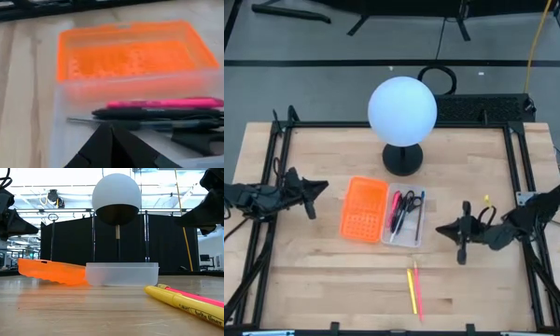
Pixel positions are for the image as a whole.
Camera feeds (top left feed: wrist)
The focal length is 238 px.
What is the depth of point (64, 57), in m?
0.371
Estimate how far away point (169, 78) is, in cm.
29.8
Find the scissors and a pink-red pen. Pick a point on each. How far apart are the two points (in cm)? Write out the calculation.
Scissors: pixel (214, 137), depth ≈ 22.8 cm
Pink-red pen: pixel (162, 103), depth ≈ 27.7 cm
Gap in the image plane ≈ 4.7 cm
Depth gap = 27.7 − 22.8 = 4.9 cm
Total distance = √(gap in the image plane² + depth gap²) = √(4.7² + 4.9²) = 6.8 cm
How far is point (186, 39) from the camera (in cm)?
38.7
